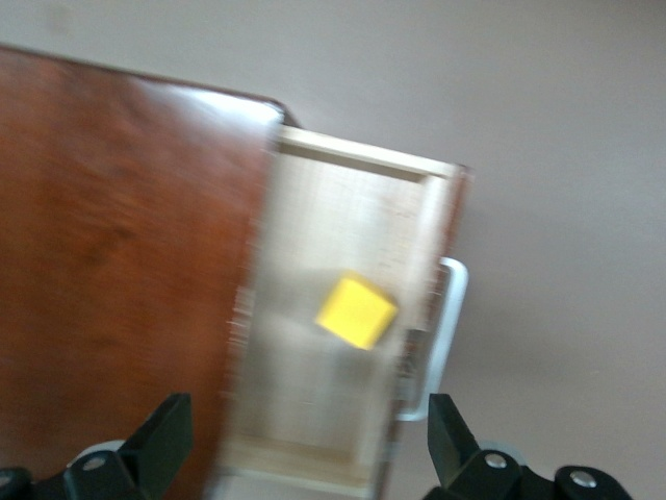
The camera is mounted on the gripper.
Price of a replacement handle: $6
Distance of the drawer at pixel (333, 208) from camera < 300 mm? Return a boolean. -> false
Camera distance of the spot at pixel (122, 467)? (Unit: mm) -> 106
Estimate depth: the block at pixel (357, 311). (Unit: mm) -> 355
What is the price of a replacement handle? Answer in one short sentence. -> A replacement handle costs $6.
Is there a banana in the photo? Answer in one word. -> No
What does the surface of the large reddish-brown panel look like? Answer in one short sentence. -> It has a glossy, mottled wood-grain look.
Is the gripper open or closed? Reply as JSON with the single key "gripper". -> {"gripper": "open"}
